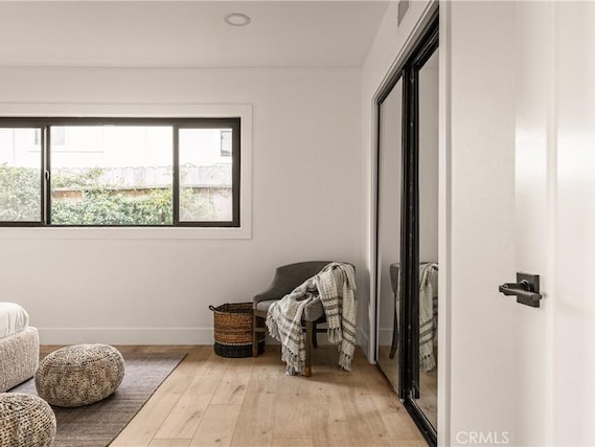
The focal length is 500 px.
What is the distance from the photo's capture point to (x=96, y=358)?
296cm

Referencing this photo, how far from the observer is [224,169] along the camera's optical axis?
464cm

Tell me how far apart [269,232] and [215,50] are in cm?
160

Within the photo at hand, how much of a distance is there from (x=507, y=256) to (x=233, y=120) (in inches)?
136

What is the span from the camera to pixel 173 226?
15.0 feet

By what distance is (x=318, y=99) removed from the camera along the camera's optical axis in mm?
4504

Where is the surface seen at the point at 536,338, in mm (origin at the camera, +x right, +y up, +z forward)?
(523, -251, 1097)

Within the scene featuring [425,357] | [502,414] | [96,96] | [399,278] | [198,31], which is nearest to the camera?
[502,414]

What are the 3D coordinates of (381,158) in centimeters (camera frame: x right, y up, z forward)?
(62, 48, 374)

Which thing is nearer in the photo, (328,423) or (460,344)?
(460,344)

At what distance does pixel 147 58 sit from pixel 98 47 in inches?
15.7

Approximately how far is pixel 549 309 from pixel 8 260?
4.66 metres

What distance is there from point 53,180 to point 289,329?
8.86 feet

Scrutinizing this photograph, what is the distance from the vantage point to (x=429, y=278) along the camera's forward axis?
2.41m

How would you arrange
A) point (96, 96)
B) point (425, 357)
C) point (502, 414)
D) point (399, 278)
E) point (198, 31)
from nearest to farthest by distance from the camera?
point (502, 414)
point (425, 357)
point (399, 278)
point (198, 31)
point (96, 96)

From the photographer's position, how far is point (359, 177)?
14.8 ft

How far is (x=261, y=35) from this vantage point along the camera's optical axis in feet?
12.1

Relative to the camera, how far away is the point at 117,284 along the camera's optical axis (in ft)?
14.8

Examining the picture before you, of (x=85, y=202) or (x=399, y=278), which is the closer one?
(x=399, y=278)

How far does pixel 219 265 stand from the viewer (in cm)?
451

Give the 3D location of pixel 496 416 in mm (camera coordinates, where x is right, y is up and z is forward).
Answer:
(647, -626, 1635)

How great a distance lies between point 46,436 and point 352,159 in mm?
3211

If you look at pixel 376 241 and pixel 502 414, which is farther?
pixel 376 241
